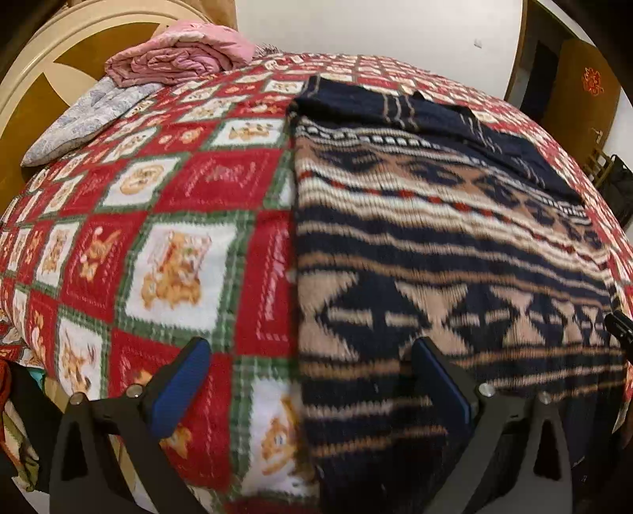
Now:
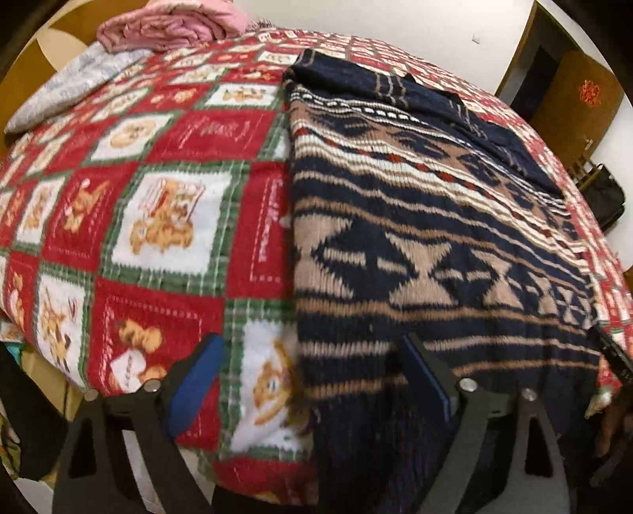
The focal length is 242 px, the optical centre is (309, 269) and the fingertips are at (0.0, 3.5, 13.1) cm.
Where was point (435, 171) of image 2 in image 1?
[450, 202]
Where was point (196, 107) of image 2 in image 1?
[203, 148]
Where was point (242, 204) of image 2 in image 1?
[248, 258]
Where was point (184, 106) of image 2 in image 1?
[191, 148]
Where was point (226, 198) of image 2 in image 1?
[232, 253]
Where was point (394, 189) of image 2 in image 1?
[405, 230]
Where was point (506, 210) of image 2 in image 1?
[527, 234]
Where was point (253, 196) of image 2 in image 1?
[258, 249]
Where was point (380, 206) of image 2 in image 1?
[390, 253]
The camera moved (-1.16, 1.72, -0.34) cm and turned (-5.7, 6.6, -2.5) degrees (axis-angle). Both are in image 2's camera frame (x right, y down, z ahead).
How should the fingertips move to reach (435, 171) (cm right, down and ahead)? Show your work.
Same point in image 1: (450, 202)
Lens distortion: too large to triangulate
Depth ≈ 16.8 cm
Right of the camera ≈ 10.4 cm
Down from the camera ≈ -8.1 cm
From the fingertips = (right, down, depth) - fingertips = (10.4, -8.1, 16.8) - (0.0, 3.5, 13.1) = (10.4, -11.6, 3.7) cm
Is that point where the fingertips would close? no
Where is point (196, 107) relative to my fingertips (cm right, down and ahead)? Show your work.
Same point in image 1: (203, 148)
Lens distortion: too large to triangulate
Depth ≈ 19.3 cm
Right of the camera ≈ -11.9 cm
Down from the camera ≈ -17.3 cm
From the fingertips = (right, down, depth) - fingertips = (-11.9, -17.3, 19.3) - (0.0, 3.5, 13.1) = (-11.9, -20.8, 6.2) cm
Is that point where the fingertips would close? no
